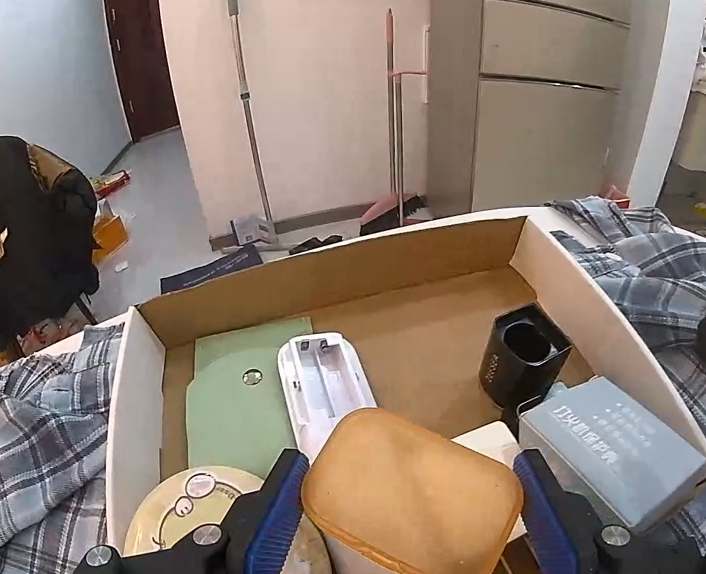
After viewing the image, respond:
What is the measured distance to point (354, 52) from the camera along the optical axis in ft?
4.192

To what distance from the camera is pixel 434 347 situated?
0.208 metres

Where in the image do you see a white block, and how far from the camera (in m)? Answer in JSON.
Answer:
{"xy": [487, 437], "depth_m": 0.147}

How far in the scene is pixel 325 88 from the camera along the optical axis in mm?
1347

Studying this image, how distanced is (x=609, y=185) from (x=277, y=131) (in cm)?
135.4

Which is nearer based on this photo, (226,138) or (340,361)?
(340,361)

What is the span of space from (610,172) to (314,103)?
4.068 ft

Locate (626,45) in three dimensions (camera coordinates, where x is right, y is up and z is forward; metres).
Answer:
(0.817, 0.839, 0.896)

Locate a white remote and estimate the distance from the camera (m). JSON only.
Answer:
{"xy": [328, 388], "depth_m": 0.177}

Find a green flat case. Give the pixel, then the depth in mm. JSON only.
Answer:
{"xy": [237, 401], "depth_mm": 183}

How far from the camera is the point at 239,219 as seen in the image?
163.5 cm

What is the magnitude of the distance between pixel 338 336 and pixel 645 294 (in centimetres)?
18.9

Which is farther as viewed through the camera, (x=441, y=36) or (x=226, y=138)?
(x=226, y=138)

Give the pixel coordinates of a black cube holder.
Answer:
(523, 356)

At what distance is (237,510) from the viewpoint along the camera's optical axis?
8.1cm

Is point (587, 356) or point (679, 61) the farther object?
point (679, 61)

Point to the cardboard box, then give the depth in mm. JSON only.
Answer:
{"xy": [601, 310], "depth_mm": 174}

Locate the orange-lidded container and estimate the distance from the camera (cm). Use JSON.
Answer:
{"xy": [412, 502], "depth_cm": 9.2}

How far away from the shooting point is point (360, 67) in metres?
1.317

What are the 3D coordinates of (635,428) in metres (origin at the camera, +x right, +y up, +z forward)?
(0.104, -0.049, 0.114)

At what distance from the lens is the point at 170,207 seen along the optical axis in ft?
6.964

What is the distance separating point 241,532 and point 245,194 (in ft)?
5.274

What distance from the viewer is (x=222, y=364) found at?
0.204 metres
